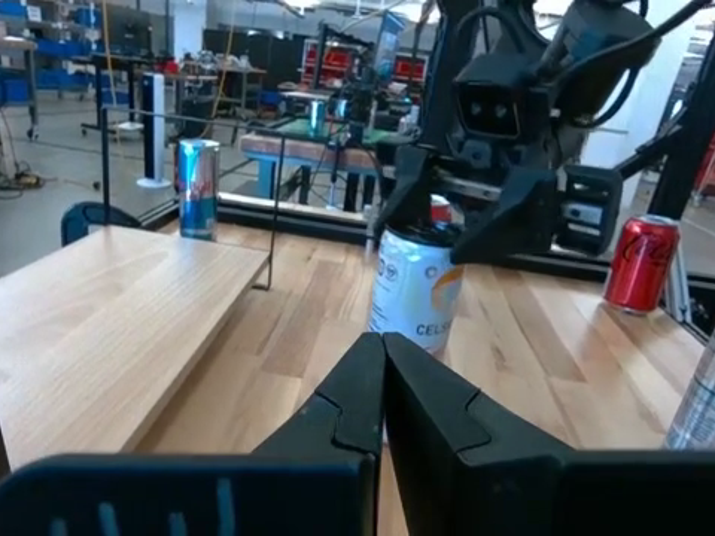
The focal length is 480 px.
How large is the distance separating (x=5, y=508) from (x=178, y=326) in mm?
361

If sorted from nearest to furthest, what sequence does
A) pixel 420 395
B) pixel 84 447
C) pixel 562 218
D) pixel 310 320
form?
pixel 420 395 → pixel 84 447 → pixel 562 218 → pixel 310 320

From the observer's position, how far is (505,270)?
0.756 meters

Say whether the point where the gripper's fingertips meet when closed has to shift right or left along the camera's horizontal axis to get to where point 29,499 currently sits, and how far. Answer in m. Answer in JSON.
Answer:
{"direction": "left", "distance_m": 0.031}

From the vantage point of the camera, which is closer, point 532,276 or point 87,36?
point 532,276

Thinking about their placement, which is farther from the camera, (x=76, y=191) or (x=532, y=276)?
(x=76, y=191)

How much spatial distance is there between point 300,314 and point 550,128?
0.304 m

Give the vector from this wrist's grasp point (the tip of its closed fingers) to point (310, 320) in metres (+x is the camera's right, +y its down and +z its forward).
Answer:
(-0.056, 0.036, 0.403)

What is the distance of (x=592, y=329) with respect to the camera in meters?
0.595

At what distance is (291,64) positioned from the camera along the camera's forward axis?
4190mm

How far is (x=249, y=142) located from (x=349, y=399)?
1.897 meters

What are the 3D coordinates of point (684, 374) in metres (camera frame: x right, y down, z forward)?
(0.344, 0.112, 0.516)

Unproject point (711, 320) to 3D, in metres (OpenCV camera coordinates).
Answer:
(0.547, 0.082, 0.759)

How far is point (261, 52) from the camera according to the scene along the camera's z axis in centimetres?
415.5

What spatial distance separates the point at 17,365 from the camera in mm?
299

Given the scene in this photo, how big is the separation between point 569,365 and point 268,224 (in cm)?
48.9

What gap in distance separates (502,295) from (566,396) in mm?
229

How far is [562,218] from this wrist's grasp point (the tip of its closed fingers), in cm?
25.2

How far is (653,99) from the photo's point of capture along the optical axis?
140.41 inches

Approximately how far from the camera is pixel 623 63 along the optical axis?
1.100 feet

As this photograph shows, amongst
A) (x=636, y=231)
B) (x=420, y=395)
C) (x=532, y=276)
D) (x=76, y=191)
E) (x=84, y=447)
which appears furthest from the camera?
(x=76, y=191)

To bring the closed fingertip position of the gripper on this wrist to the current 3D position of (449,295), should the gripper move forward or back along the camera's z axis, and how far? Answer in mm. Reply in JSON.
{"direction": "forward", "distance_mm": 213}

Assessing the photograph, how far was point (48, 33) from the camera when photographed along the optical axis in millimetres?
4276

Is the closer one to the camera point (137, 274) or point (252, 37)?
point (137, 274)

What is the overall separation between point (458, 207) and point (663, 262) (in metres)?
0.400

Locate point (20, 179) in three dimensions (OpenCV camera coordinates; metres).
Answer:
(-2.636, -0.693, 3.650)

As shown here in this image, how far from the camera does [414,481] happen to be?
0.078 meters
